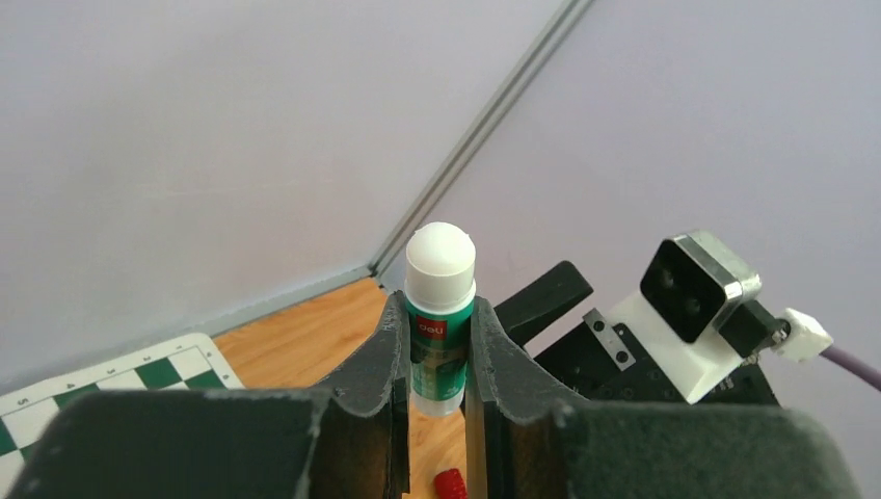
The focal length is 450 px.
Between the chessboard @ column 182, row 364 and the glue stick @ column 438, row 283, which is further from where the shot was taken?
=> the chessboard
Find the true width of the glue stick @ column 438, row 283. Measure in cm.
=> 1.5 cm
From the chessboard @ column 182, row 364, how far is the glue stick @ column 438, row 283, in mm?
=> 548 mm
